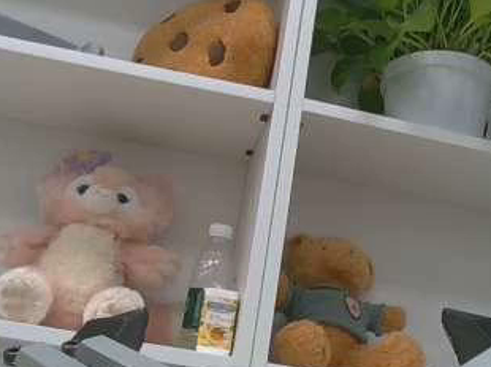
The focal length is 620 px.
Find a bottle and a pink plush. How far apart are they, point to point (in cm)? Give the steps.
Bottle: at (216, 269), depth ~ 83.1 cm
Pink plush: at (81, 269), depth ~ 79.6 cm
Difference across the image ~ 17.1 cm
Depth difference = 83.1 - 79.6 = 3.5 cm
Total distance = sqrt(difference across the image**2 + depth difference**2) = sqrt(17.1**2 + 3.5**2) = 17.5 cm
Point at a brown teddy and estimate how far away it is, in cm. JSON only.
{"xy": [314, 309], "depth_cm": 85.9}
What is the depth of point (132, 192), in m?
0.89
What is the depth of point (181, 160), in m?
1.01
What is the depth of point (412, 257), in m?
1.03
